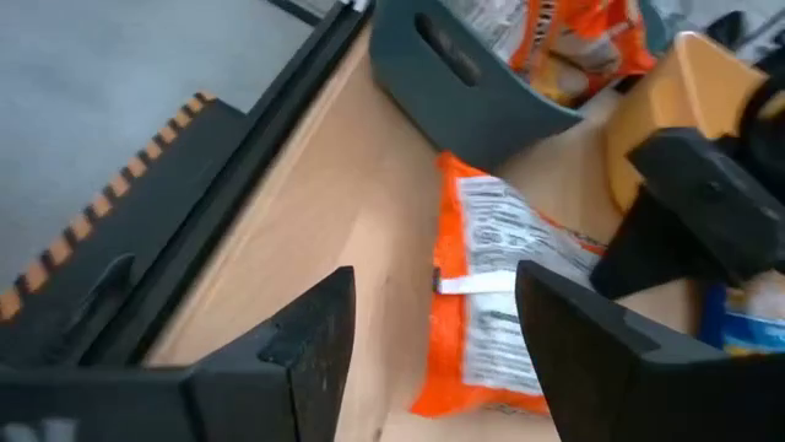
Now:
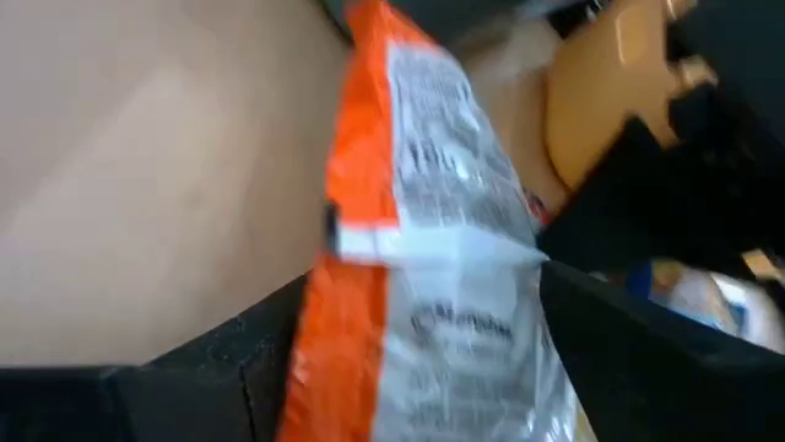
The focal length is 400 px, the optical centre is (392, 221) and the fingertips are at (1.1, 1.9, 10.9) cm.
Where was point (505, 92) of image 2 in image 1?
[572, 149]
